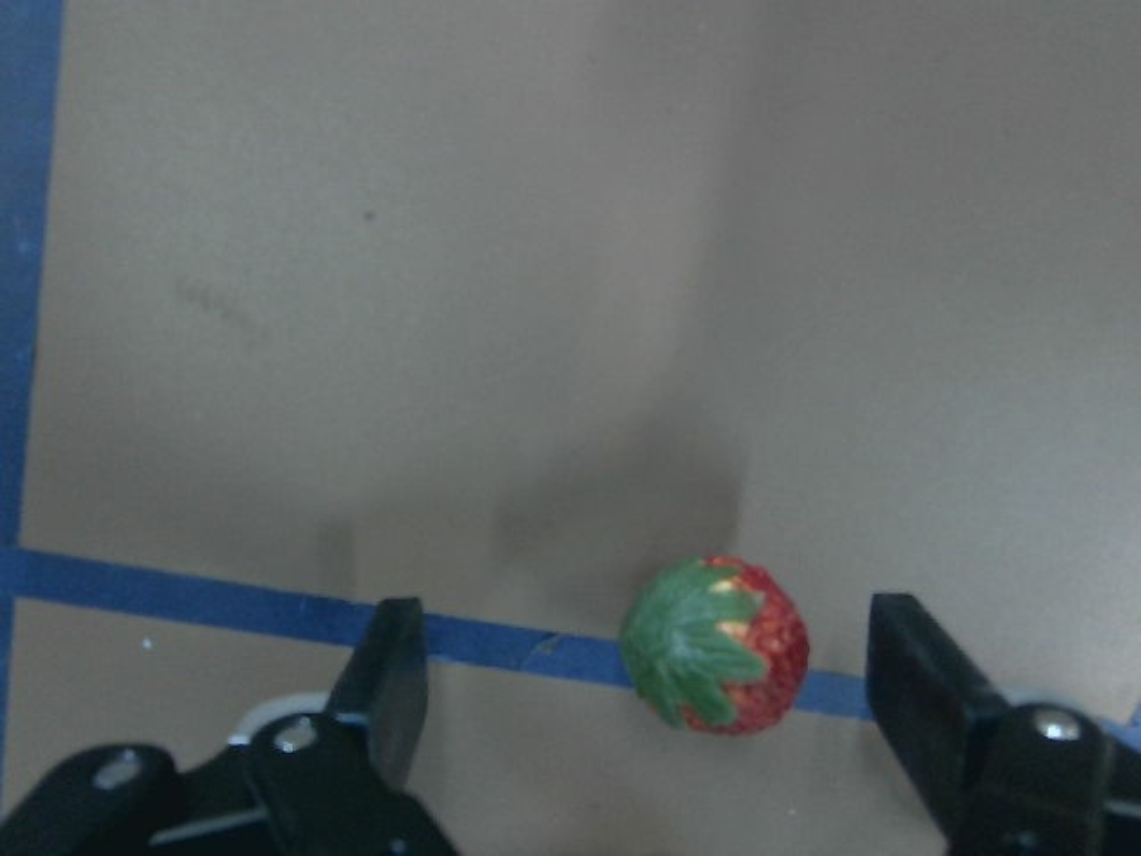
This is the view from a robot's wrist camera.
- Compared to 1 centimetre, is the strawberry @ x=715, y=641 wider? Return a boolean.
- True
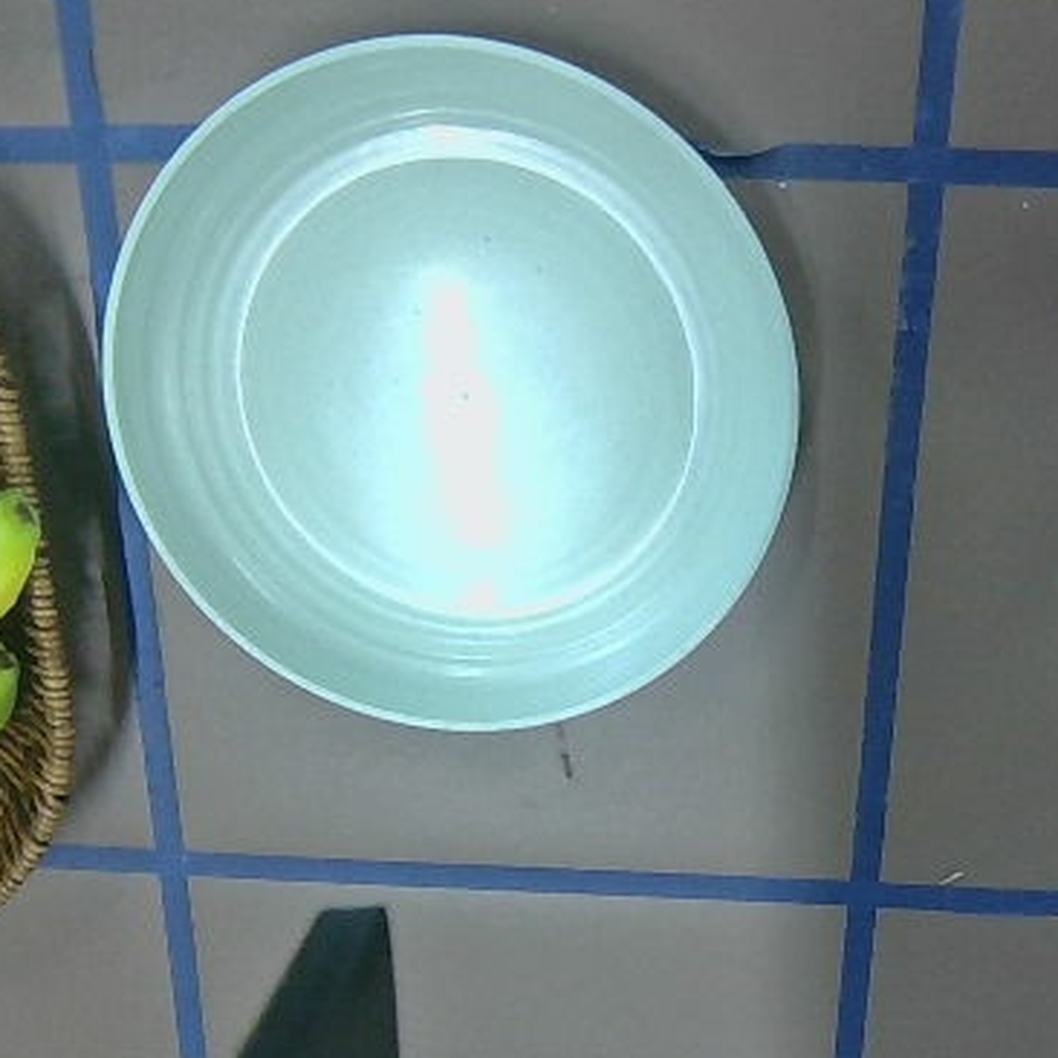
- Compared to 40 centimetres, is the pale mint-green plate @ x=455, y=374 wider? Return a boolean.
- False
